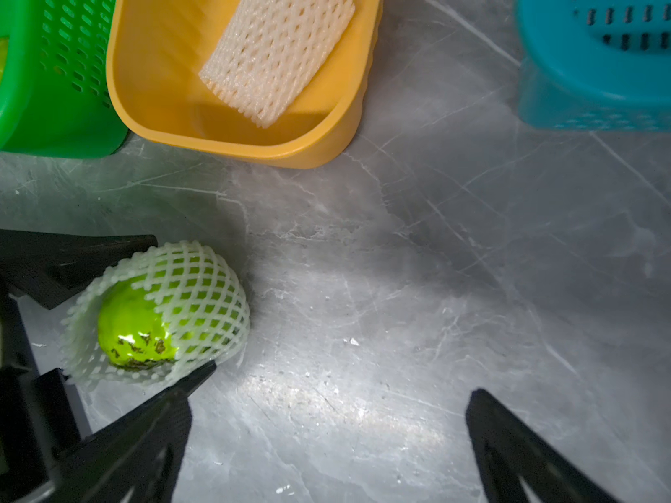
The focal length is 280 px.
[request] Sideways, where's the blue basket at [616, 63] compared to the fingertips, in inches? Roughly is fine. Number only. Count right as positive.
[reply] 3
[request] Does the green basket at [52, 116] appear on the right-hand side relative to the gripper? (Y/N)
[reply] N
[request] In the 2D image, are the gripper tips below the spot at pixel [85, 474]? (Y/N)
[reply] N
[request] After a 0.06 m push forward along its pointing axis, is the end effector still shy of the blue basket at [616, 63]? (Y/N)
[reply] N
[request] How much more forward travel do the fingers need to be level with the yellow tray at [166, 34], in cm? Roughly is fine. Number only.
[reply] 18
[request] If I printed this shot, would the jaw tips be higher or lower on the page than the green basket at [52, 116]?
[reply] lower
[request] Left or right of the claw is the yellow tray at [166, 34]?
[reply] left
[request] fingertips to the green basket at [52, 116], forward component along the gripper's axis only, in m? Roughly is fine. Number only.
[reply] 0.13
